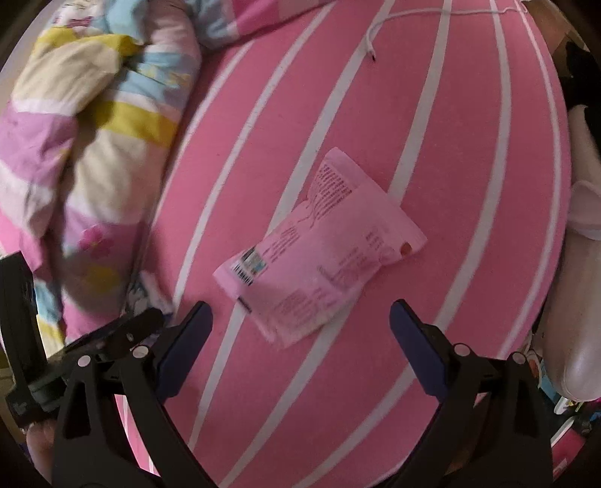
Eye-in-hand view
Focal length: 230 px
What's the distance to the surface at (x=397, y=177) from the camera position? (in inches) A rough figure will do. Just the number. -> 5
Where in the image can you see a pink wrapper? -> (x=319, y=255)
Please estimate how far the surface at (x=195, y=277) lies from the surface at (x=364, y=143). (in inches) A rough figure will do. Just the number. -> 7
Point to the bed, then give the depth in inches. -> (x=469, y=124), 5 inches
